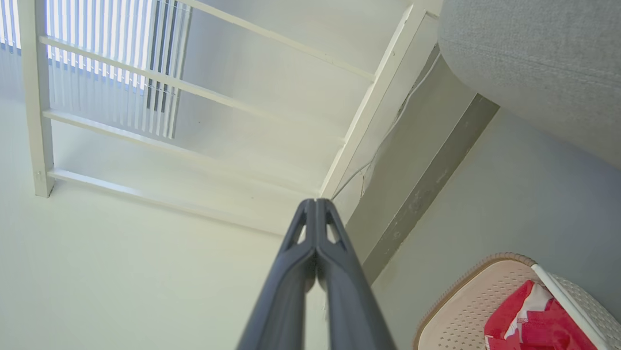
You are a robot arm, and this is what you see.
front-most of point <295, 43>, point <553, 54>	point <553, 54>
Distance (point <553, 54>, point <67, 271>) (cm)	116.8
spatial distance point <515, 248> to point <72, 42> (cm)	115.5
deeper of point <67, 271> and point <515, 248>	point <67, 271>
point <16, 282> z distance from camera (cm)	76.1
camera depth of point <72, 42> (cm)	73.1
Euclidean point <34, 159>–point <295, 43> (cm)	84.2
